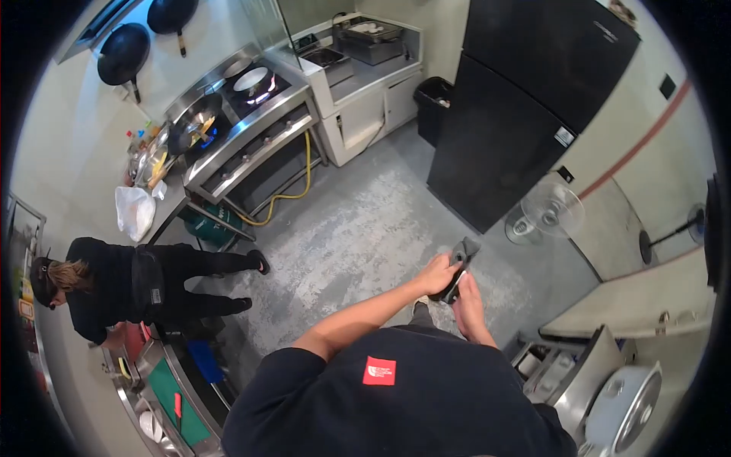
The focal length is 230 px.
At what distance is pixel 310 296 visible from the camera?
144.5cm

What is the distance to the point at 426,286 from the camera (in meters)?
0.410

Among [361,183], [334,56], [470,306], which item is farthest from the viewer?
[361,183]

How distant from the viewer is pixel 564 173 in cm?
103.9

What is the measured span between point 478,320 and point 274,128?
1.158 m

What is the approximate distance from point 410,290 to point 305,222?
1316mm

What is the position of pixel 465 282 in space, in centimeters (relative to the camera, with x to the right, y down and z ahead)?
(18.7, 9.2, 40.4)

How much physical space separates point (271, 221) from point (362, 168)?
0.789 m

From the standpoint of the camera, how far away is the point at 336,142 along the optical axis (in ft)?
4.795

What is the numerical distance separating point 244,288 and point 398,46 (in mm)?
2052

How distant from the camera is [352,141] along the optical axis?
5.114 feet

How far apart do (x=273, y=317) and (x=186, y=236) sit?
1.026m

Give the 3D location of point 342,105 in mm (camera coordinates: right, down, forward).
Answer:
(-132, -726, 1190)

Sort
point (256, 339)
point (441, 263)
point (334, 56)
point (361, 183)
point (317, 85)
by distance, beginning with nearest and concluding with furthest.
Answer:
point (441, 263) < point (317, 85) < point (334, 56) < point (256, 339) < point (361, 183)

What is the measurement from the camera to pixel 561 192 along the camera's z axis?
100.0 cm

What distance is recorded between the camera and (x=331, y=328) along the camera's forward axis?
1.178 ft

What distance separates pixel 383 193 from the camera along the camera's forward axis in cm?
161.2

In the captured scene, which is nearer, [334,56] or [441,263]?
[441,263]

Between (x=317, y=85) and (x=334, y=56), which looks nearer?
(x=317, y=85)

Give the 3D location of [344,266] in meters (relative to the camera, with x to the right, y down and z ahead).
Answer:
(-0.130, 0.210, 1.479)

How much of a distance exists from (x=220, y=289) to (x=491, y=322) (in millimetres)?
1887

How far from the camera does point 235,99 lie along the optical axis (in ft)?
3.237

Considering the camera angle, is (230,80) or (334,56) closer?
(230,80)
